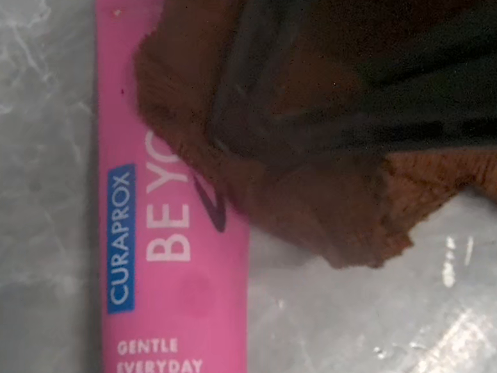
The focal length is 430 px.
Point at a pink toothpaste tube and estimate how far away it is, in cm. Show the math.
Position in the image: (176, 238)
Edge pixels: (103, 306), (246, 303)
Size in the image = √((246 − 103)² + (306 − 303)²) = 143 px
True size ≈ 3.2 cm
Depth = focal length × true size / size in the image = 430 × 3.2 / 143 = 9.6 cm
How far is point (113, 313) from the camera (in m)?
0.094
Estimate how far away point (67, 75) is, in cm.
12.4
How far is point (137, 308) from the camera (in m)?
0.091
